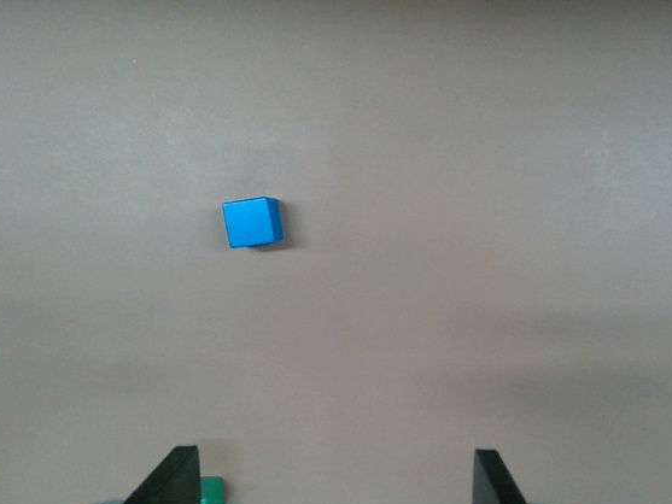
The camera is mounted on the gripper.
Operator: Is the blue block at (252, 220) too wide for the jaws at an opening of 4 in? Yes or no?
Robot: no
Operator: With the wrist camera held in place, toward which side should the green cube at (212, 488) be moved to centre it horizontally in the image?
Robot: right
